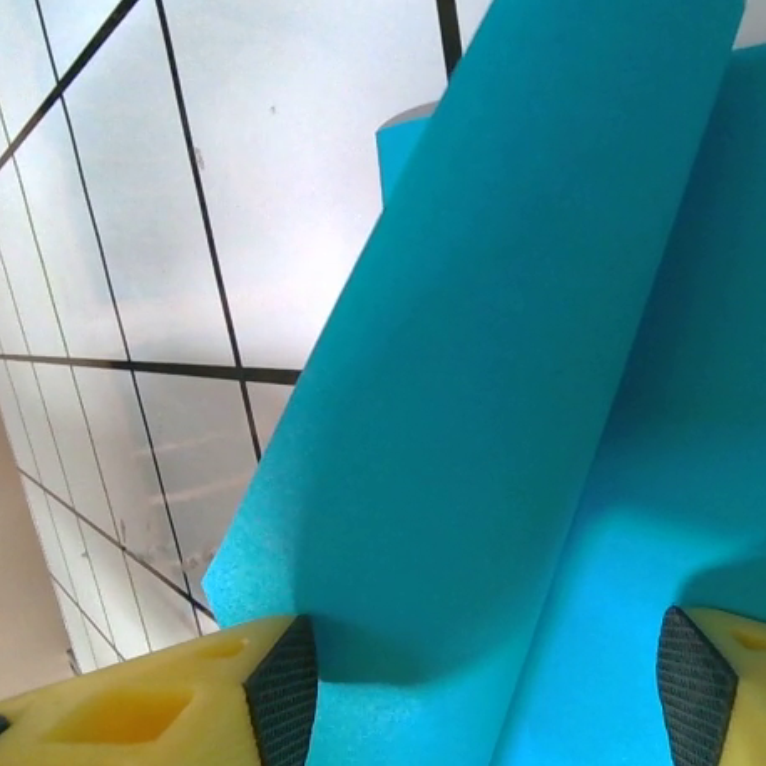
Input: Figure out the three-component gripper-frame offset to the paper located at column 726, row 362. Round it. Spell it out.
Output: Three centimetres to the right, four centimetres up, zero centimetres forward.
